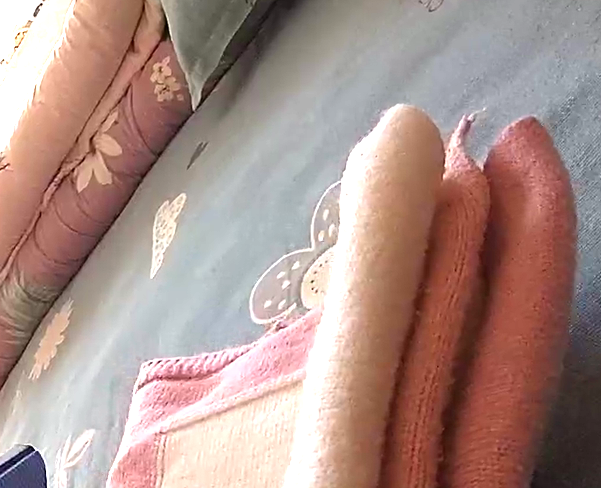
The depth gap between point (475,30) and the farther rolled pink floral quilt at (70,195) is six hundred thirty-two millimetres.
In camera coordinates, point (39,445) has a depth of seven hundred fifty-nine millimetres.
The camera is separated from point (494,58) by three hundred forty-six millimetres.
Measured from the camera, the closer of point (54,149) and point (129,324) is point (129,324).
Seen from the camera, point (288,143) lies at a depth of five hundred forty-seven millimetres.
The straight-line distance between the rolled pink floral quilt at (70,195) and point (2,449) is four hundred thirty-one millimetres.
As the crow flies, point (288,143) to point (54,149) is five hundred eighty millimetres.
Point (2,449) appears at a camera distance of nine hundred forty-two millimetres.
